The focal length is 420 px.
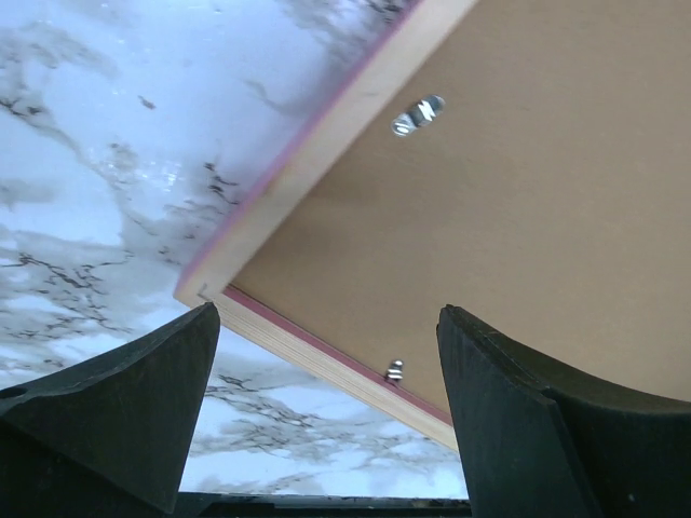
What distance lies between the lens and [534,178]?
0.704 feet

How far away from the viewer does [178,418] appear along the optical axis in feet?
0.37

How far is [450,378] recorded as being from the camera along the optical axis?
5.24 inches

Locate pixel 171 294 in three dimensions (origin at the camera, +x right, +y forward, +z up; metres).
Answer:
(-0.087, 0.208, -0.015)

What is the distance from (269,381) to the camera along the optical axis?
0.24 m

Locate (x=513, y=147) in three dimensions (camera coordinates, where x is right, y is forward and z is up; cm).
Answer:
(8.0, 20.4, 5.7)

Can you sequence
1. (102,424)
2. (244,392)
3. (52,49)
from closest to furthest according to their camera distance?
1. (102,424)
2. (52,49)
3. (244,392)

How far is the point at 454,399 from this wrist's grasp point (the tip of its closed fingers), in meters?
0.05

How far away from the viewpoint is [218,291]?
0.19 meters

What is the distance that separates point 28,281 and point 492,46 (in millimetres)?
232

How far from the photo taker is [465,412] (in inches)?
4.62

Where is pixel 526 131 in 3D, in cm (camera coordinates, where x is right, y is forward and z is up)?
(8.5, 20.1, 6.4)

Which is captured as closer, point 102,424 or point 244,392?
point 102,424

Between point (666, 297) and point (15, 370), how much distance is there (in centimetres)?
38.2

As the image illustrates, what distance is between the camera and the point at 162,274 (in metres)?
0.20

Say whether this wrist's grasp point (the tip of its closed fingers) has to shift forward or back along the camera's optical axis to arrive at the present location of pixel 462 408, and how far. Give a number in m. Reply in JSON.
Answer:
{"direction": "back", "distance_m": 0.029}

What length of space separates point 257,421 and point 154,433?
0.17m

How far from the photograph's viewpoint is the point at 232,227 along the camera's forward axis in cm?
17.7

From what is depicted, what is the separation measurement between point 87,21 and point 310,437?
0.805 ft

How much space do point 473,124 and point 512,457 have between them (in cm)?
15.3

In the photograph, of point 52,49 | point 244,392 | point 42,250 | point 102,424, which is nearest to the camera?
point 102,424

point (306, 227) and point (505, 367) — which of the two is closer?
point (505, 367)

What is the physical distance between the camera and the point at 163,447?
0.10m

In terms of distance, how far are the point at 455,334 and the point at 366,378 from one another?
115 mm

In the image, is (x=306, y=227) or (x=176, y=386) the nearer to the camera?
(x=176, y=386)

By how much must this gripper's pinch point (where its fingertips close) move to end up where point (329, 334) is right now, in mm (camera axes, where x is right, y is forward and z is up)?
(-4, 87, -20)

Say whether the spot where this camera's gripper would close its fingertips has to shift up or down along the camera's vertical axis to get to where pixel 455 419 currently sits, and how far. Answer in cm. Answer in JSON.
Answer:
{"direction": "down", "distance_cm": 2.8}
